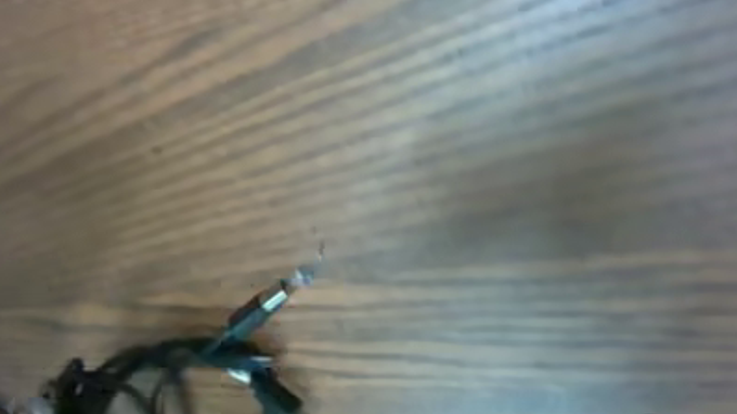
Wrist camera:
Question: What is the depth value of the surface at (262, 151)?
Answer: The camera is 268 mm from the surface at (262, 151).

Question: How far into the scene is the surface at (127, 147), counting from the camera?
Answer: It's roughly 291 mm from the lens.

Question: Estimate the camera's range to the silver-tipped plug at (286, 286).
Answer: It's about 277 mm away.

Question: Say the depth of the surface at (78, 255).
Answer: Around 312 mm.

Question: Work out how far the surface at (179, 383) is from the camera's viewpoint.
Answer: Looks like 306 mm.

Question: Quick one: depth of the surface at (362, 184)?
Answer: Estimated at 256 mm.

